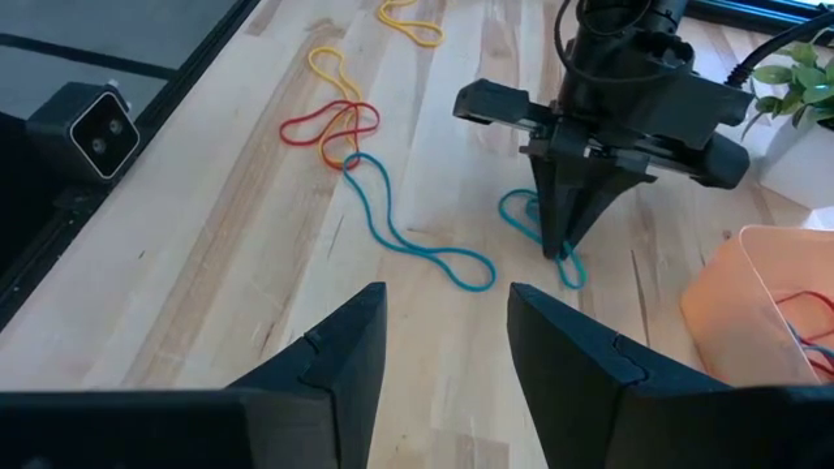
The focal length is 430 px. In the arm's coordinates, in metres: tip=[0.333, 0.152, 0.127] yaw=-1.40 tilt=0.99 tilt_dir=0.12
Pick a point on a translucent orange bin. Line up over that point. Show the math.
Translucent orange bin: pixel (772, 265)
Spot straight below the gripper: (415, 425)
Offset right in the picture ~ 0.235 m
Offset up in the picture ~ 0.096 m
Picture right, in the arm's axes = (cos(yaw), sin(yaw)) = (cos(-1.40), sin(-1.40)) = (0.170, -0.985)
Picture up, in the arm's axes = (-sin(yaw), cos(yaw)) = (0.985, 0.170)
Move = offset right * picture right + offset up * picture up = 0.235 * (0.170, -0.985) + 0.096 * (0.985, 0.170) = (0.135, -0.215) m
Target = tip + move = (0.333, 0.152) + (0.135, -0.215) = (0.468, -0.063) m
Length of the move = sqrt(0.135**2 + (-0.215)**2) = 0.254 m
Already lined up (within 0.02 m)? 0.254 >= 0.02, so no
